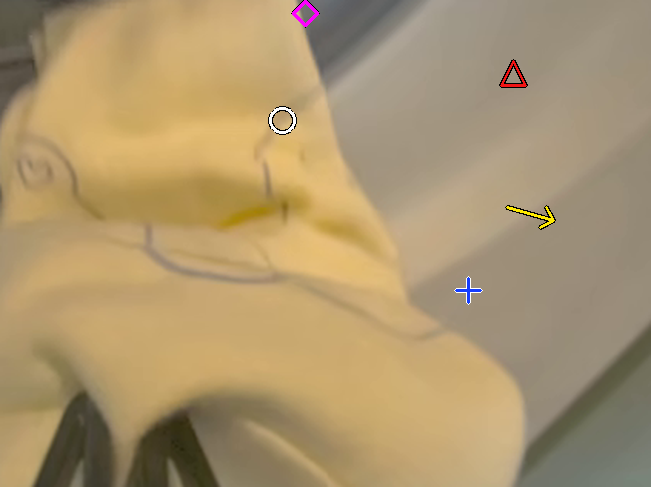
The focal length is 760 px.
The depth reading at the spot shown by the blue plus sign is 0.282 m.
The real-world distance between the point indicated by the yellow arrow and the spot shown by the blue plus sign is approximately 0.036 m.
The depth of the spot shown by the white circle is 0.210 m.
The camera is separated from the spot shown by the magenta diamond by 0.212 m.
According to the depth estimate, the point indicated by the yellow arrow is 0.268 m from the camera.
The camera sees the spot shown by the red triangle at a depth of 0.244 m.
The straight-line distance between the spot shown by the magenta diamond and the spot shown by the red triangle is 0.068 m.
